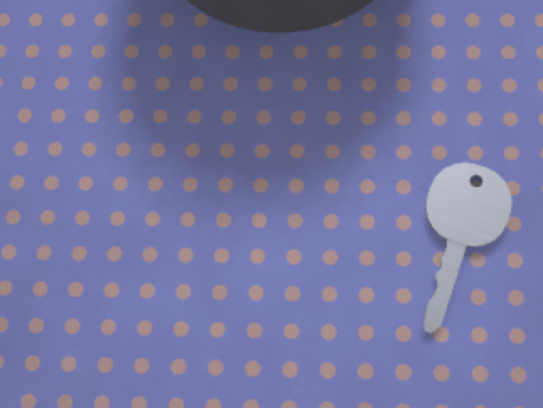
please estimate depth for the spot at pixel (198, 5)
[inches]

7.8 inches or so.

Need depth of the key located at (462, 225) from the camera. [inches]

6.7 inches from the camera.

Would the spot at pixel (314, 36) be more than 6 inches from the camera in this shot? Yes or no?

Yes.

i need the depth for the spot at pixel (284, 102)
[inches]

It's about 7.5 inches away.

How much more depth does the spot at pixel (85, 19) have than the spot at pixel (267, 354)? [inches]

Something like 1.2 inches.

